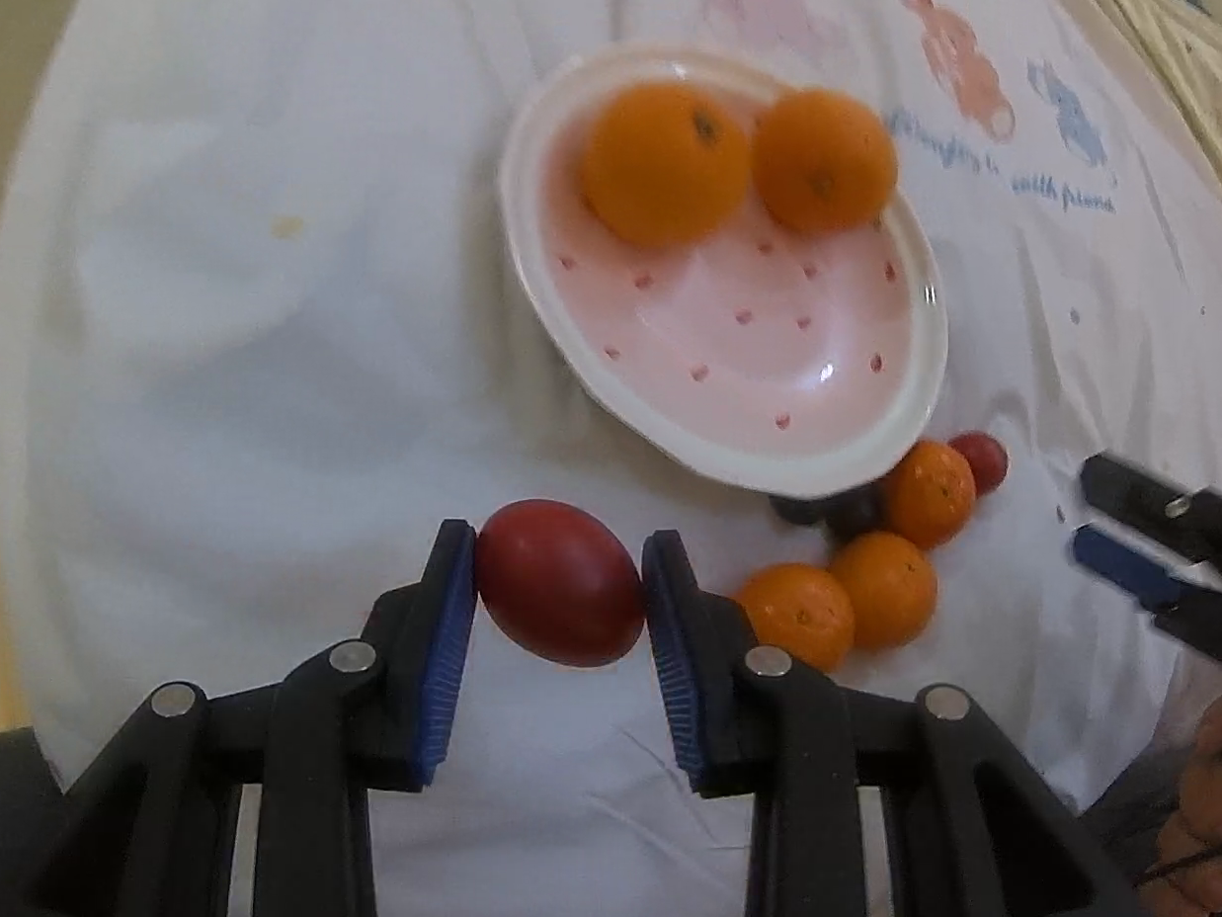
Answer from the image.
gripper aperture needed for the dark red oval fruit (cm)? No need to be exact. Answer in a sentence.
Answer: To grasp the dark red oval fruit, the gripper must open about 4 cm.
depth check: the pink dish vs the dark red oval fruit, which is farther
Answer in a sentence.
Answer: As for the pink dish and the dark red oval fruit, the farther away is the pink dish.
